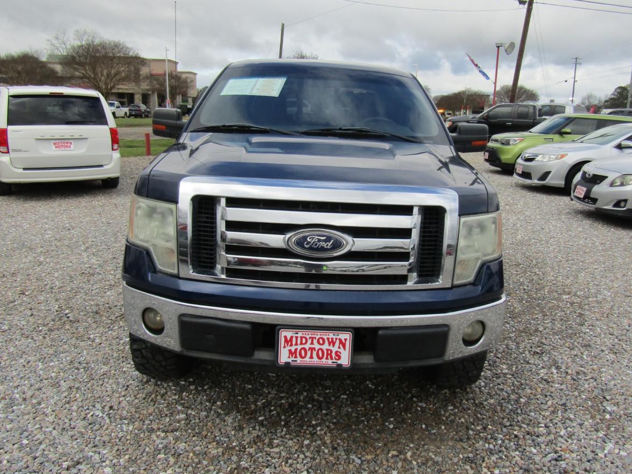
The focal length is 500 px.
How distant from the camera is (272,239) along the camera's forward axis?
2092 millimetres

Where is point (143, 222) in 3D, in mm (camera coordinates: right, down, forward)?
(-782, -67, 2291)

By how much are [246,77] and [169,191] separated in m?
1.68

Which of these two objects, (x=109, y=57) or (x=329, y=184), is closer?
(x=329, y=184)

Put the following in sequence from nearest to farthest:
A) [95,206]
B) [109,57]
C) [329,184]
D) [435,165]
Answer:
[329,184] → [435,165] → [95,206] → [109,57]

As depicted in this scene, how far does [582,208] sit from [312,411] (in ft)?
25.1

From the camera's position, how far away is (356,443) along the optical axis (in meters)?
2.39

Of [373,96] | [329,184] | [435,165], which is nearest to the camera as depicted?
[329,184]

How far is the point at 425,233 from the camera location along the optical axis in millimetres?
2166

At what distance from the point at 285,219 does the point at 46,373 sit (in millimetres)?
1885

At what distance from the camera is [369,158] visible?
8.09 feet

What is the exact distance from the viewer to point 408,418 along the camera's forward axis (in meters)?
2.58

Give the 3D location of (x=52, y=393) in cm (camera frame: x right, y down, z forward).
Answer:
(-141, 84, 275)

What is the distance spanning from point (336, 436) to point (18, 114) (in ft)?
24.7

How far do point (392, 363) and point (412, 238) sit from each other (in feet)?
1.80

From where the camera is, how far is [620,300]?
170 inches

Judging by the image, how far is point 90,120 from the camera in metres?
8.15

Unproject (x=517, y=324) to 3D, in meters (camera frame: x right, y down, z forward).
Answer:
(1.53, 0.66, 3.74)

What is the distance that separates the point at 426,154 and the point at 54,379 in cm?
245

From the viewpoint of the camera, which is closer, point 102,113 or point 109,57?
point 102,113

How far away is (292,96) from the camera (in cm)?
330

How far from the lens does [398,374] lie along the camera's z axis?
300 cm

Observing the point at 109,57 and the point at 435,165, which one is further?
the point at 109,57
